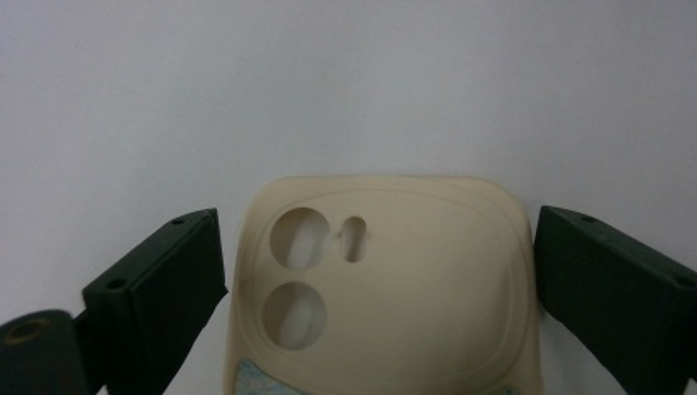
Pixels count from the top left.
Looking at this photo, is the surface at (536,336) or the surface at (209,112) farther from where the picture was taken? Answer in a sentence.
Between the surface at (536,336) and the surface at (209,112), the one lying at greater depth is the surface at (209,112).
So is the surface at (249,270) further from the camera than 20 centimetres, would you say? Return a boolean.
false
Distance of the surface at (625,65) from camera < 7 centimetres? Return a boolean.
false
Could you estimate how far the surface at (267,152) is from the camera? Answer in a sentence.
From the lens, the surface at (267,152) is about 12.9 centimetres away.
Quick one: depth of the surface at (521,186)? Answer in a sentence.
Relative to the camera, the surface at (521,186) sits at a depth of 11.1 centimetres.
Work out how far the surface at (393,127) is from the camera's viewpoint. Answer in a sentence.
In camera coordinates, the surface at (393,127) has a depth of 12.4 centimetres.
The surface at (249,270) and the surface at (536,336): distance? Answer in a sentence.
As the crow flies, the surface at (249,270) to the surface at (536,336) is 8.3 centimetres.
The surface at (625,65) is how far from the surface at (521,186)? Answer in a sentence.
The surface at (521,186) and the surface at (625,65) sit about 5.4 centimetres from each other.
